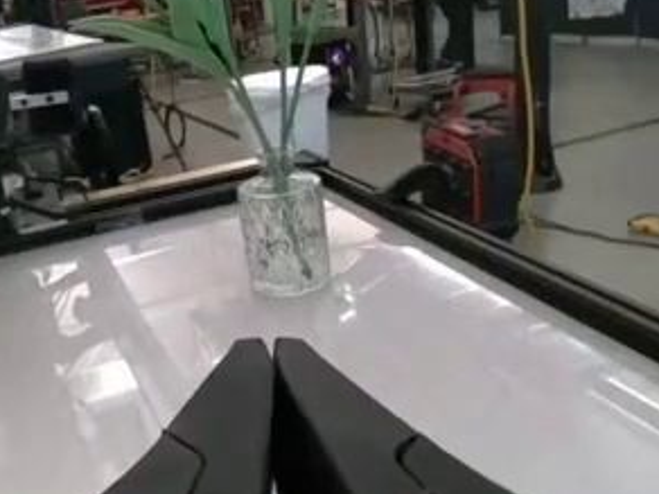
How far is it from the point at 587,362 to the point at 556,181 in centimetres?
327.2

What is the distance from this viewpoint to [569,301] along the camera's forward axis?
51.3 centimetres

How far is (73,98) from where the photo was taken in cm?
57.9

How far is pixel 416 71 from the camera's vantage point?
4879mm

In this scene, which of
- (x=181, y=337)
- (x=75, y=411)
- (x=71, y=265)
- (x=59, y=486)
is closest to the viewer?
(x=59, y=486)

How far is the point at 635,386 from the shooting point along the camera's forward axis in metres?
0.427

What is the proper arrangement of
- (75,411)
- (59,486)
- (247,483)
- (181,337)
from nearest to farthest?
(247,483) → (59,486) → (75,411) → (181,337)

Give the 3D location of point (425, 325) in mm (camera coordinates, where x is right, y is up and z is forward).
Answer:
(61, -53, 508)

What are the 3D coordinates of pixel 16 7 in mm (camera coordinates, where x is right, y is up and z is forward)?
(-700, 539, 1553)

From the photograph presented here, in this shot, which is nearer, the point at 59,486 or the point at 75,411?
the point at 59,486

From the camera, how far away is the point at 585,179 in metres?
3.643

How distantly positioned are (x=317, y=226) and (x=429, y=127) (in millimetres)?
2630

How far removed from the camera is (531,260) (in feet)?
1.870

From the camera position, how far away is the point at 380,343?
0.489 meters

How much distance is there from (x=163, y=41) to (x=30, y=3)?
48.87 inches

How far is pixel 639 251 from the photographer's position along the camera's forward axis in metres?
2.865

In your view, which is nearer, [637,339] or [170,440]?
[170,440]

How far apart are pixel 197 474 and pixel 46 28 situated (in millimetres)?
1676

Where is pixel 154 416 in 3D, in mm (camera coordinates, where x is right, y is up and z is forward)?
(-104, -101, 424)

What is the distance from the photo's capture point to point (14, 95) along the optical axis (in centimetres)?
55.6

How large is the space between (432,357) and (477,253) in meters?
0.158

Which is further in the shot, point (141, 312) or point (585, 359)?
point (141, 312)

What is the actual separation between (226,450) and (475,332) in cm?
44.1
